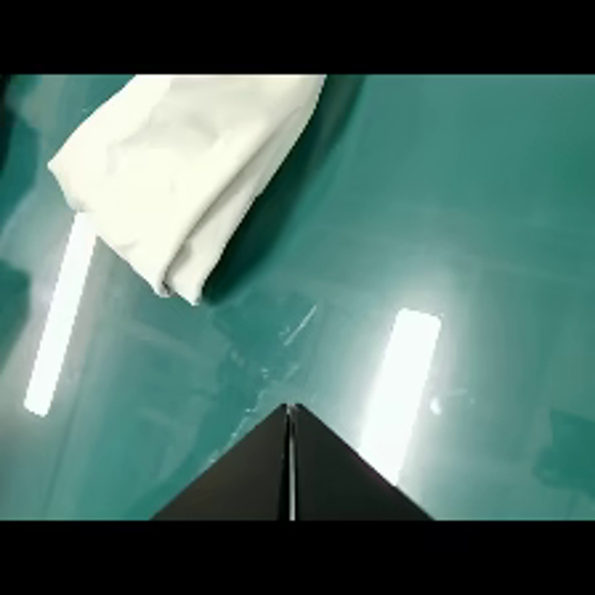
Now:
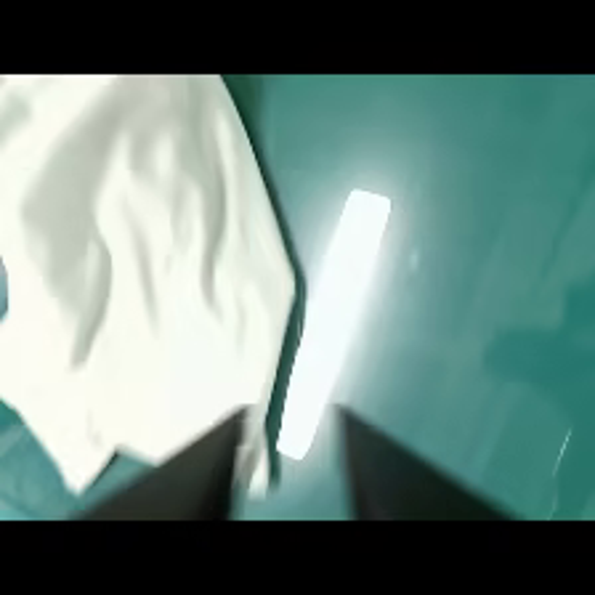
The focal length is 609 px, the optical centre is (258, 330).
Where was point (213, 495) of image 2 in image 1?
on the gripper
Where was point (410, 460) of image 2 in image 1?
on the gripper
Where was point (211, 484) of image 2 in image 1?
on the gripper
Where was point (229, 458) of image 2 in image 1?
on the gripper
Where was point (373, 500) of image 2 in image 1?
on the gripper
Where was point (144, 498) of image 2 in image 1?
on the gripper
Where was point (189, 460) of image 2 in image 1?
on the gripper
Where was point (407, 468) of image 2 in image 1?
on the gripper
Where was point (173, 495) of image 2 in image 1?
on the gripper
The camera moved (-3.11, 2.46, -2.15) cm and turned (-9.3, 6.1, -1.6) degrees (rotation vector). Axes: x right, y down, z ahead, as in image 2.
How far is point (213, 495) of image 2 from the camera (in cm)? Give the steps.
Same point in image 1: it moves with the camera, so can't triangulate
Depth by eye ≈ 11.3 cm
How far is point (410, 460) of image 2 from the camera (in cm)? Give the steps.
Same point in image 1: it moves with the camera, so can't triangulate
Depth by eye ≈ 13.3 cm
